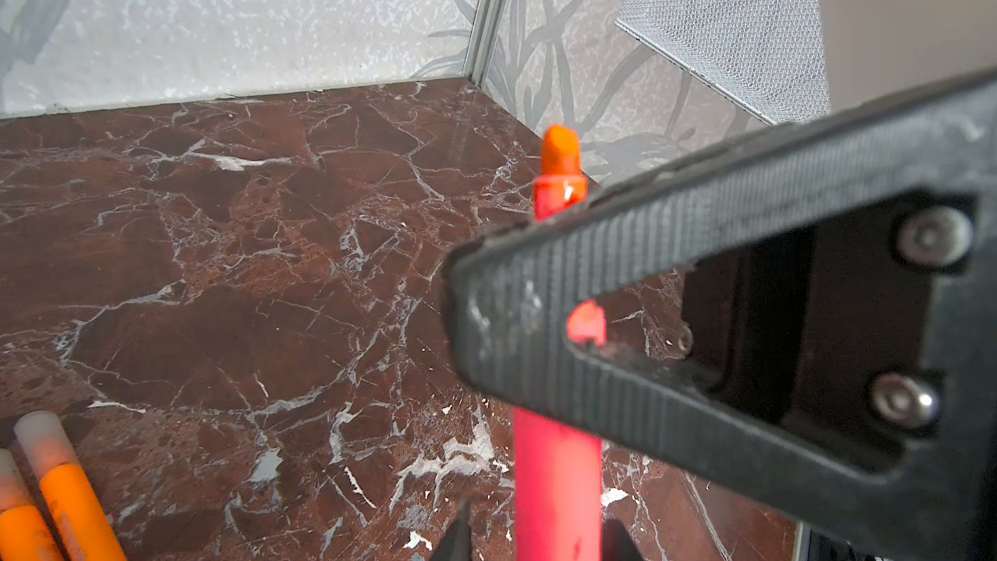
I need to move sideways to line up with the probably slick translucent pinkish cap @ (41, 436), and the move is 26 cm left.
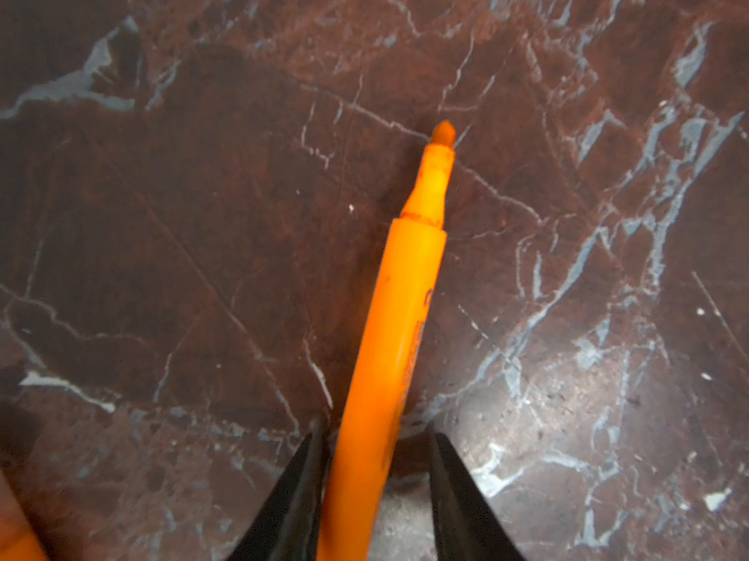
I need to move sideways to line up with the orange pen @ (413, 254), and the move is 1 cm right.
